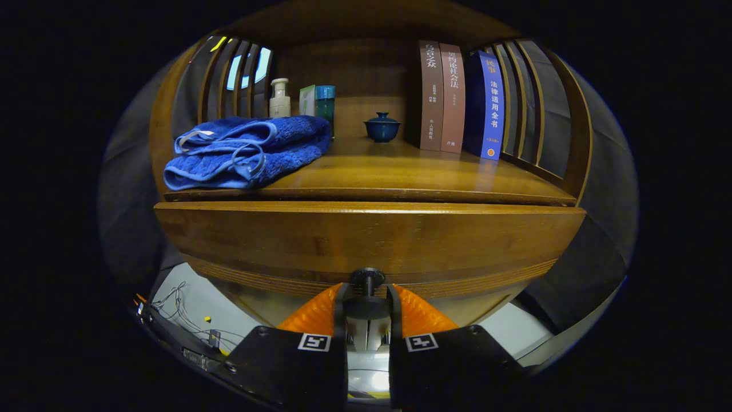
distance from camera to the pale pump bottle at <279, 98> in mm? Reply in plain English.
Answer: About 294mm from the camera.
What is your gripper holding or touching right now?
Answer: It seems to be at the dark knob.
Please determine how far apart the wooden drawer at <366, 240> and the dark blue lidded teacup at <382, 127> are. Answer in mm. Reply in plain English.
Answer: I get 294mm.
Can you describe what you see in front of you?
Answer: I'm facing a piece of wooden furniture with an open shelf and slatted sides. Folded blue cloth, a few bottles or small containers, a dark teal lidded cup and some thick upright books sit on the shelf. Below it is a wooden front with a dark round knob, and my gripper is in front of that.
How far from the camera would you say the countertop at <400, 171> is in mm? Reply in plain English.
Answer: 173mm.
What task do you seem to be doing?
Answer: I seem to be opening or closing a wooden drawer by its knob.
